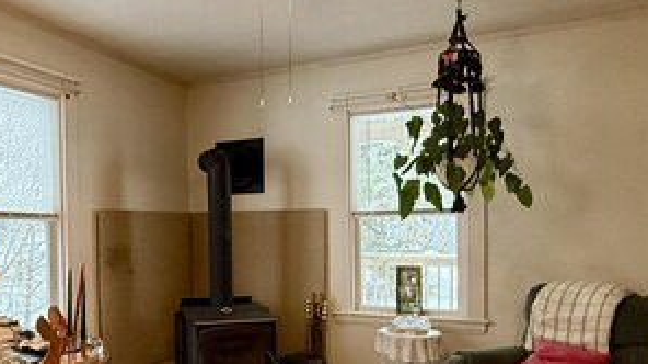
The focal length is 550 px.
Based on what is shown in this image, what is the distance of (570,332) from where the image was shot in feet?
10.9

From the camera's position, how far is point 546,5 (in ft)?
12.2

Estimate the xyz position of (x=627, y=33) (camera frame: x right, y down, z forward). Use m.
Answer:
(1.80, -0.88, 3.93)

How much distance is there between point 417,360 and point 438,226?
1024mm

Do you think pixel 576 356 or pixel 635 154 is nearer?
pixel 576 356

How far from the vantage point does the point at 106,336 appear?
3629mm

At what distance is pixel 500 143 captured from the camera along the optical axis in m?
3.71

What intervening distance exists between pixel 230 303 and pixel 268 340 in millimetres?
465

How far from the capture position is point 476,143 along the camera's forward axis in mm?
3608

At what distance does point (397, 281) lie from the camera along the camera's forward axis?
4266mm

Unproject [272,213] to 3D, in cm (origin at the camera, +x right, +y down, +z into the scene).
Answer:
(-46, 28, 454)

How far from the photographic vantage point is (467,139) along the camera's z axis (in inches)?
143

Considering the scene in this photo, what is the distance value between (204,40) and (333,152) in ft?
4.29

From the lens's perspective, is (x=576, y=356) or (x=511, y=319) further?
(x=511, y=319)

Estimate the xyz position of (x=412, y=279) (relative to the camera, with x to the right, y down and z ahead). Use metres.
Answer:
(0.62, 0.74, 4.23)

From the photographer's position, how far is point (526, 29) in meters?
4.09

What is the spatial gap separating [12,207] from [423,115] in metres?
2.92

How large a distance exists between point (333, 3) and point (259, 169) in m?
1.60

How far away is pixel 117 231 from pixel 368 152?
79.0 inches

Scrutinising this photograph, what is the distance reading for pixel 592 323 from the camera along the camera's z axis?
10.8ft
